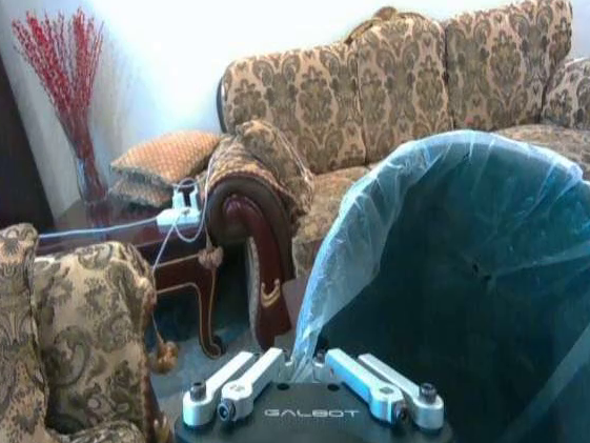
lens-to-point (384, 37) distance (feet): 6
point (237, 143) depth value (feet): 5
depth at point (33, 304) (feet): 2
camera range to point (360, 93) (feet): 6
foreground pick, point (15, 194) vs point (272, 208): point (272, 208)
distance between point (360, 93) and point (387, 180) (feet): 6
